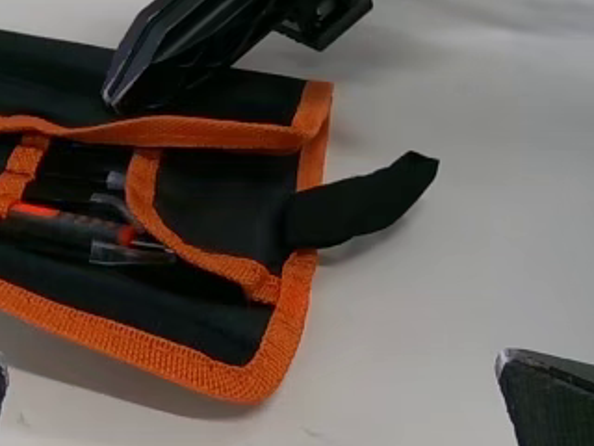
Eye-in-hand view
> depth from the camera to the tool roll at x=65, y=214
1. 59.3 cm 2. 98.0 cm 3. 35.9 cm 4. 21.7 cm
4.
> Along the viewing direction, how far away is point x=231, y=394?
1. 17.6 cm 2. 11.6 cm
1.
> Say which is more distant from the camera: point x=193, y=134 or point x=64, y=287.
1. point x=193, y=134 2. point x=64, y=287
1.
